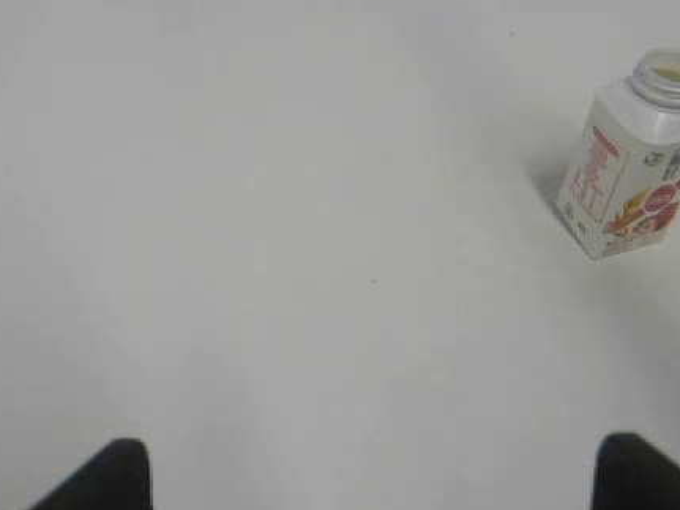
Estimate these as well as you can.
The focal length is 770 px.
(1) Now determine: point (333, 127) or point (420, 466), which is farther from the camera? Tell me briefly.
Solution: Point (333, 127) is more distant.
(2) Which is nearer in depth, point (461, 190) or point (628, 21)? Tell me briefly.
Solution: That would be point (461, 190).
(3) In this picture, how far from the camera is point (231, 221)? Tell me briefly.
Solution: The camera is 19.4 in from point (231, 221).
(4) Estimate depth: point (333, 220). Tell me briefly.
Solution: About 19.5 in.
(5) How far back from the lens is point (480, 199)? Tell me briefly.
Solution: Its depth is about 20.2 in.
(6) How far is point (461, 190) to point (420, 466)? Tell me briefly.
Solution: About 8.0 in, straight-line.
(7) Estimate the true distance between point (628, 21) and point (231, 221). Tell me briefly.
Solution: Just about 15.4 in.
